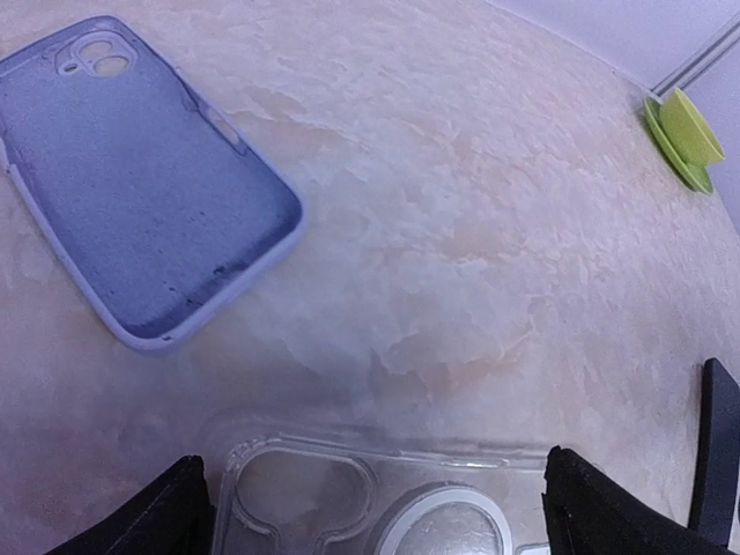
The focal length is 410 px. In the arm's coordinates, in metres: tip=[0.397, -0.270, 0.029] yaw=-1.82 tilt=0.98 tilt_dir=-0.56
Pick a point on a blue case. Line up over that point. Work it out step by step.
Blue case: pixel (157, 207)
Spot straight below the gripper: (344, 478)
Gap right in the picture ≈ -0.068 m
Gap up in the picture ≈ 0.079 m
Picture right, in the arm's axes = (cos(yaw), sin(yaw)) = (cos(-1.82), sin(-1.82)) = (-0.247, -0.969)
Picture up, in the arm's axes = (-sin(yaw), cos(yaw)) = (0.969, -0.247)
Move = gap right × picture right + gap up × picture up = -0.068 × (-0.247, -0.969) + 0.079 × (0.969, -0.247) = (0.093, 0.046) m
Goal = tip + move = (0.397, -0.270) + (0.093, 0.046) = (0.490, -0.224) m
Length of the move = √(0.093² + 0.046²) = 0.104 m
Already lined up (within 0.02 m)? 0.104 ≥ 0.02, so no
